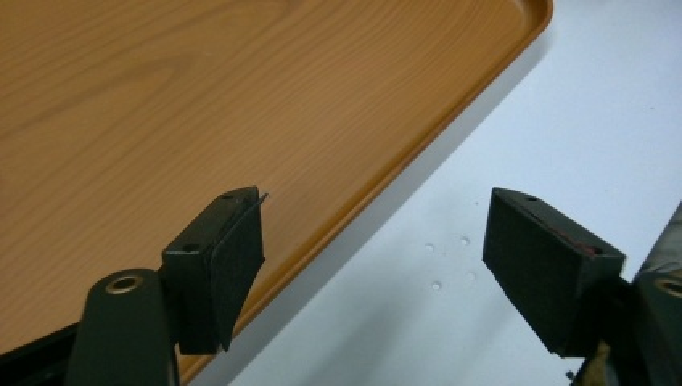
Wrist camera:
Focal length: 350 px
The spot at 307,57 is 0.0 centimetres above the table.
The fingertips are 3.3 centimetres off the table.
